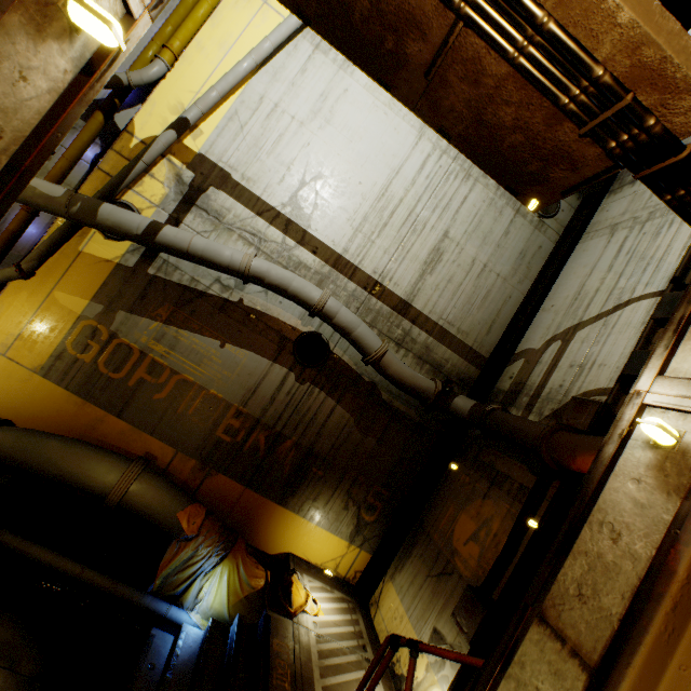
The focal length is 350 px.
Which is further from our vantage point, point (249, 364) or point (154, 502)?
point (249, 364)

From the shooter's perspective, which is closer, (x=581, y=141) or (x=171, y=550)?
(x=581, y=141)

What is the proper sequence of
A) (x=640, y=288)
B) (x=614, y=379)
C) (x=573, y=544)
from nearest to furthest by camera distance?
(x=573, y=544) → (x=614, y=379) → (x=640, y=288)

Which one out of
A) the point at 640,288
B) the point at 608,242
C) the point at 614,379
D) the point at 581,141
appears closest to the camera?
the point at 581,141

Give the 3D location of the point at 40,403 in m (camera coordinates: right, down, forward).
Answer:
(-5.97, 1.13, 6.76)

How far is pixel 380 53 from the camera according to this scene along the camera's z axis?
145 inches

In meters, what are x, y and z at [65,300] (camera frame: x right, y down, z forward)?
(-5.52, -0.88, 6.81)

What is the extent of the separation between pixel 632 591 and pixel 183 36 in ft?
32.9

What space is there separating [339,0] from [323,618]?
888cm

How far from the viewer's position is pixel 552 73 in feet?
9.46

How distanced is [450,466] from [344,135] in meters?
7.87

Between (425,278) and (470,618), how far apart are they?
645 centimetres

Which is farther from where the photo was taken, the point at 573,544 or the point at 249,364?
the point at 249,364

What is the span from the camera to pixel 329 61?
7723 mm

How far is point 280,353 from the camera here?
25.0 feet

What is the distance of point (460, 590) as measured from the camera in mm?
5758

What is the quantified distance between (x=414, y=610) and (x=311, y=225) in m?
7.94

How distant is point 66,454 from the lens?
5809 mm

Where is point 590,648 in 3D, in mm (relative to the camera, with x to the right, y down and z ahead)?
(1249, 1547, 1765)

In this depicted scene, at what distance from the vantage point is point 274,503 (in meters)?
7.65

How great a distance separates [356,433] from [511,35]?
22.9 ft

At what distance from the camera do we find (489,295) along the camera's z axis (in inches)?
337

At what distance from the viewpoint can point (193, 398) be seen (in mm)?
7293
